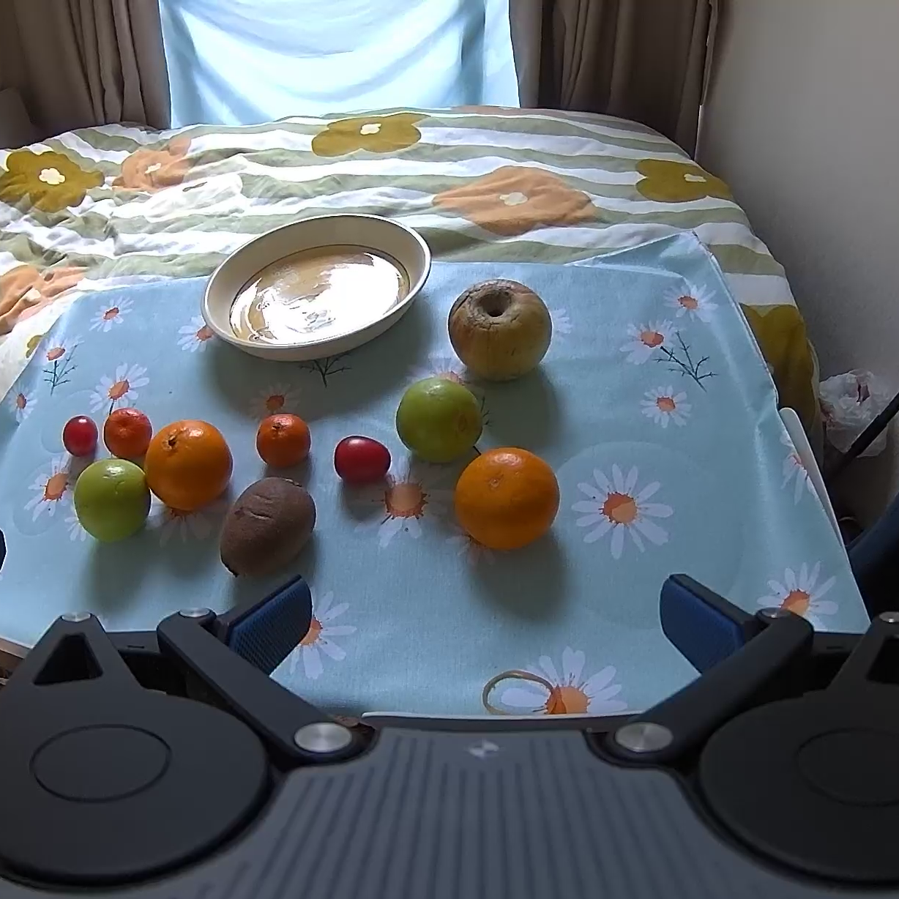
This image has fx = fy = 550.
More than 8 centimeters wide: is that true of the red tomato-like fruit at (x=359, y=460)? Format: JSON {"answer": false}
Estimate depth: the white bowl at (x=371, y=233). I need it in centimeters. Format: JSON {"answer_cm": 48}
Give me the direct distance from the white bowl at (x=371, y=233) to the light blue daisy cloth at (x=648, y=404). I need it in centimeters. Format: JSON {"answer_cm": 30}
Looking at this photo, what's the depth of the red tomato-like fruit at (x=359, y=460), in centimeters? Format: JSON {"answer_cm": 32}
